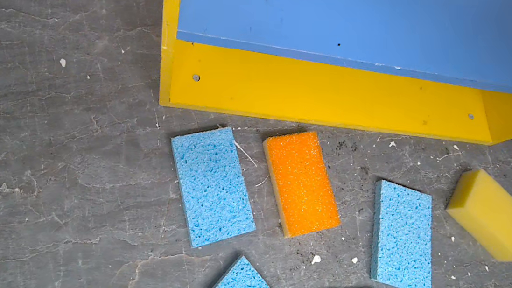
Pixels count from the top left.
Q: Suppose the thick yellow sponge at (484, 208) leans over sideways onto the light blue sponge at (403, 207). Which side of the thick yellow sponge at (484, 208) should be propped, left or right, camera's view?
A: Left
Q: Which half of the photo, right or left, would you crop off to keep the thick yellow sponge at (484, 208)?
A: Left
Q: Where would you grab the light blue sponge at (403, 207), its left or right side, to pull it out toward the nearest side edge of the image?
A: Right
